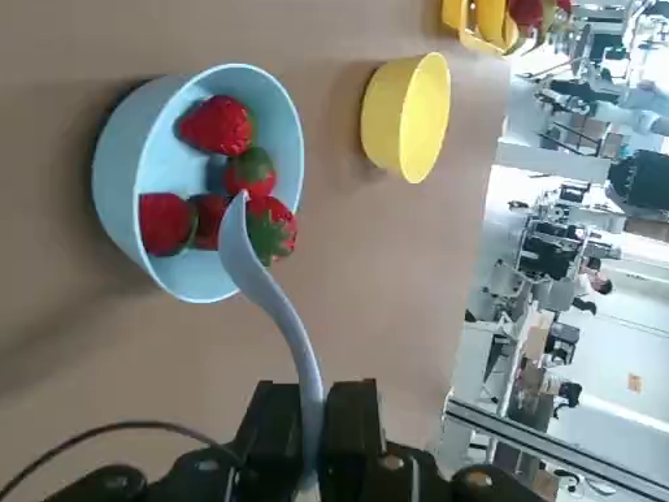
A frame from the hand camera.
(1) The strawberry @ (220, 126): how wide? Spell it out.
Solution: thirty-six millimetres
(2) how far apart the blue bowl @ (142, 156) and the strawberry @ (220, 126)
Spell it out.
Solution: sixty-five millimetres
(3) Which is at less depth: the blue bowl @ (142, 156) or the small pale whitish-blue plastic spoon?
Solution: the small pale whitish-blue plastic spoon
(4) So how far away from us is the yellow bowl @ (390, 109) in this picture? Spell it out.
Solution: four hundred twenty-two millimetres
